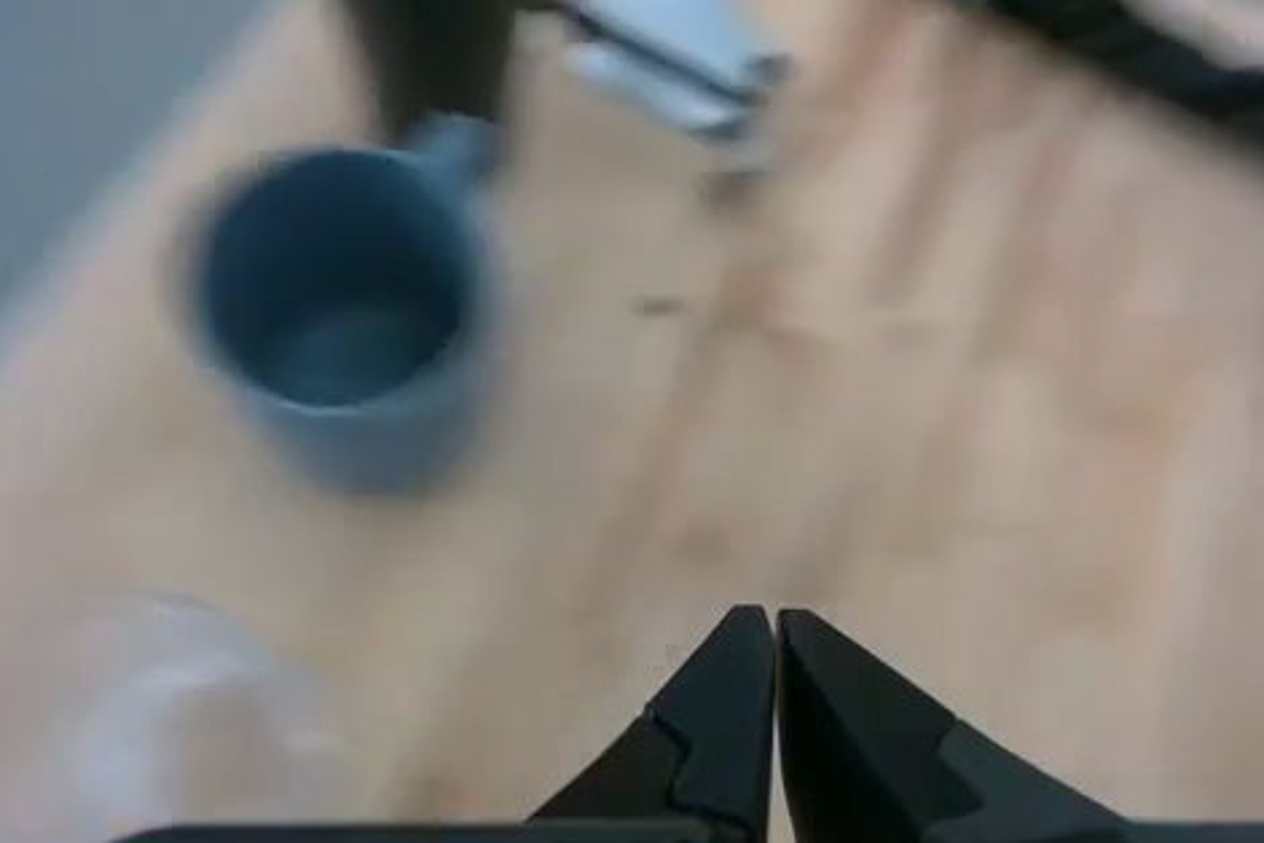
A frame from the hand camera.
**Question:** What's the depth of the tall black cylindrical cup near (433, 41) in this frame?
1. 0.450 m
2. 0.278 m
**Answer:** 2. 0.278 m

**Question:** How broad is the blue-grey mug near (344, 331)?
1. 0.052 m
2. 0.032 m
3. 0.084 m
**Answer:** 3. 0.084 m

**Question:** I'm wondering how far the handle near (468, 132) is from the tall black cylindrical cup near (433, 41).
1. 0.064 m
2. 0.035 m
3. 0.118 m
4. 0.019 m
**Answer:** 2. 0.035 m

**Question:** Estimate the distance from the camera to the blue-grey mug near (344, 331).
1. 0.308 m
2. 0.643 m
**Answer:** 1. 0.308 m

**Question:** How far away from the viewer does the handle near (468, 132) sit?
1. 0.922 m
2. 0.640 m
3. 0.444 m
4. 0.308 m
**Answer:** 4. 0.308 m

